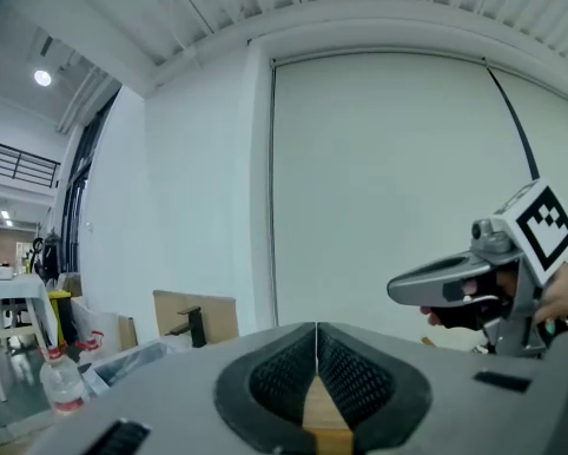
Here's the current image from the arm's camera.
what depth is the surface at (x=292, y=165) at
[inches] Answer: 36.3in.
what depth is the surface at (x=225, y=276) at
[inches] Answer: 30.4in.
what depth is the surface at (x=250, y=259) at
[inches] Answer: 28.8in.
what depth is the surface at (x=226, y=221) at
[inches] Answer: 31.7in.
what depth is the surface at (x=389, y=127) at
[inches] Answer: 30.5in.
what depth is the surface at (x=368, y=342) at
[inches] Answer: 2.7in.
